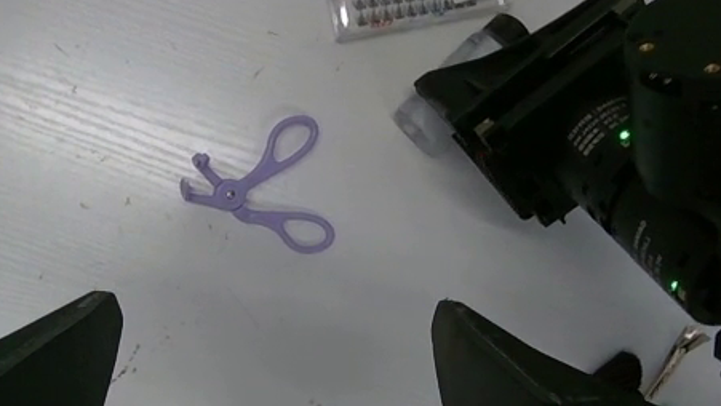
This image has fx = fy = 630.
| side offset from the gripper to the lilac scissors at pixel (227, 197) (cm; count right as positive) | -3.8 |
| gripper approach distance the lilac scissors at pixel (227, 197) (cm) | 18.0 |
